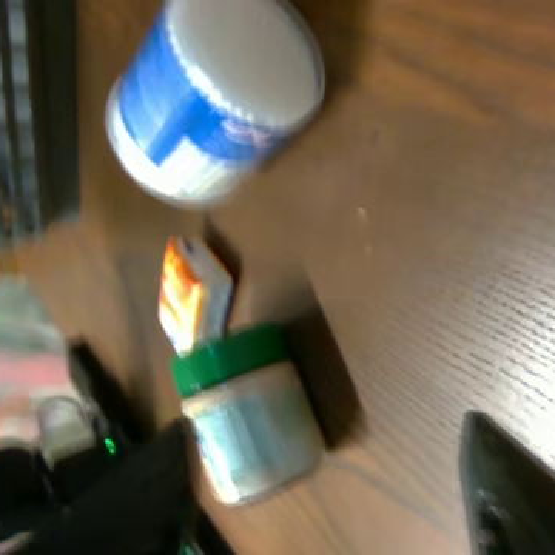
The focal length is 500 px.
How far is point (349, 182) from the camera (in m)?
0.24
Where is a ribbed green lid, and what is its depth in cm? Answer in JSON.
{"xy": [252, 347], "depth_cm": 26.3}
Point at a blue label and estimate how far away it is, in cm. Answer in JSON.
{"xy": [168, 114], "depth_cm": 22.0}
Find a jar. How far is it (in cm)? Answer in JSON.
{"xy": [238, 383], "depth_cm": 25.6}
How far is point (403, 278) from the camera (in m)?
0.22
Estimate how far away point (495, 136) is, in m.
0.18
